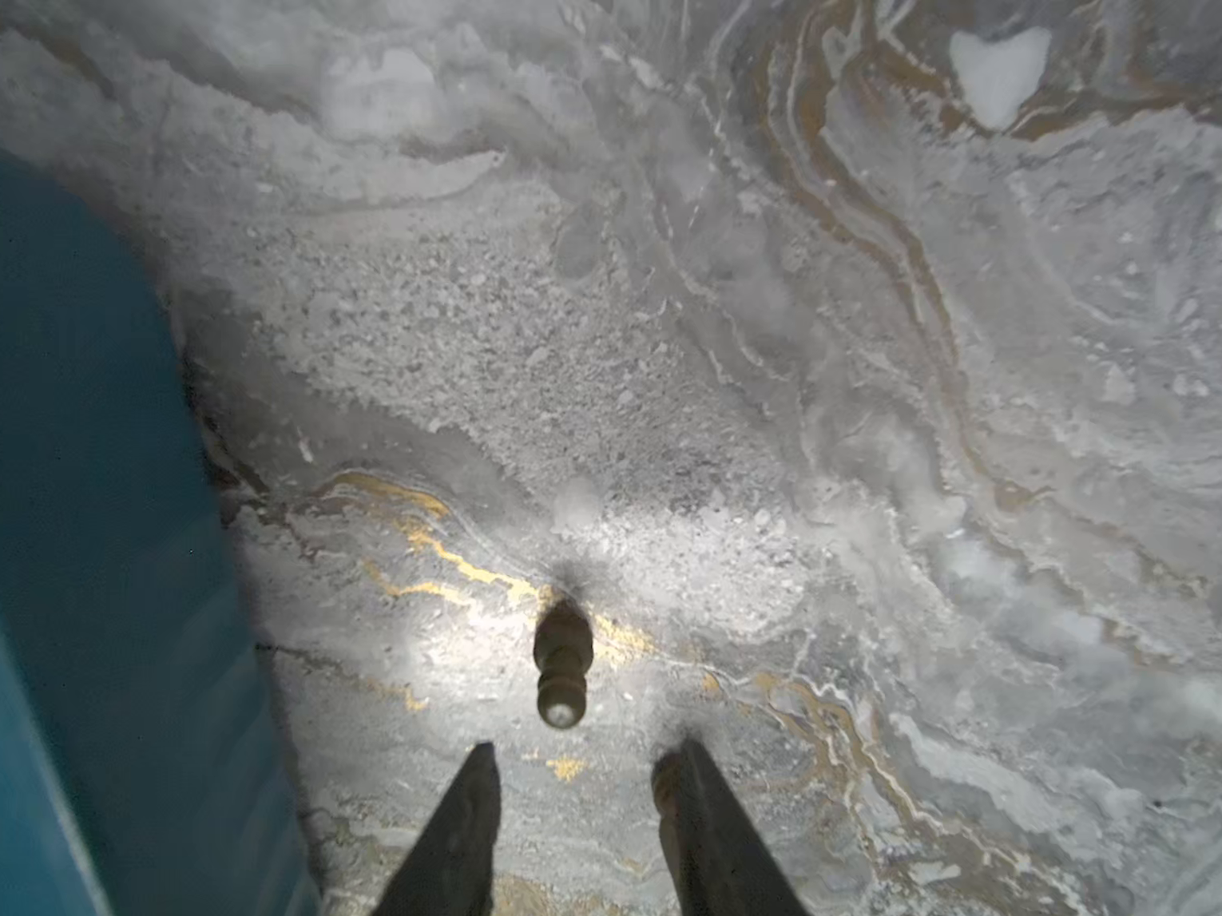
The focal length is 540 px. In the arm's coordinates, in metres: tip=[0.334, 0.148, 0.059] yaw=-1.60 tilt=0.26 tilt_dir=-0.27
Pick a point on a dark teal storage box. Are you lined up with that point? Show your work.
Dark teal storage box: pixel (70, 793)
Spot straight below the gripper: (589, 679)
Error right in the image: about -0.072 m
Error up in the image: about 0.014 m (as if seen from straight overhead; perspective puts the point's pixel below the landing spot)
Image right, in the arm's axes = (cos(yaw), sin(yaw)) = (cos(-1.60), sin(-1.60)) = (-0.029, -1.000)
Image up, in the arm's axes = (-sin(yaw), cos(yaw)) = (1.000, -0.029)
Move = error right * image right + error up * image up = -0.072 * (-0.029, -1.000) + 0.014 * (1.000, -0.029) = (0.016, 0.072) m
Goal = tip + move = (0.334, 0.148) + (0.016, 0.072) = (0.350, 0.220) m
Distance to move = sqrt(0.016^2 + 0.072^2) = 0.074 m
Lined up (within 0.02 m)? 0.074 >= 0.02, so no
